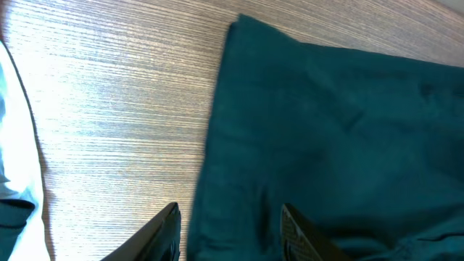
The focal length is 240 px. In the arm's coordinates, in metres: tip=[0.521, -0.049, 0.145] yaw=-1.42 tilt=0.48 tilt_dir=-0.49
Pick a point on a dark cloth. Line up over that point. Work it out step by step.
Dark cloth: pixel (17, 209)
Where the gripper would land: (186, 152)
Offset right in the image ~ -0.133 m
Offset up in the image ~ -0.033 m
Image right, in the arm's axes = (cos(yaw), sin(yaw)) = (cos(-1.42), sin(-1.42)) = (0.150, -0.989)
Image up, in the arm's axes = (-sin(yaw), cos(yaw)) = (0.989, 0.150)
Move = offset right * image right + offset up * image up = -0.133 * (0.150, -0.989) + (-0.033) * (0.989, 0.150) = (-0.053, 0.127) m
Goal = tip + move = (0.521, -0.049) + (-0.053, 0.127) = (0.468, 0.078) m
Distance to move = sqrt((-0.053)**2 + 0.127**2) = 0.138 m
Already lined up (within 0.02 m)? 0.138 >= 0.02, so no
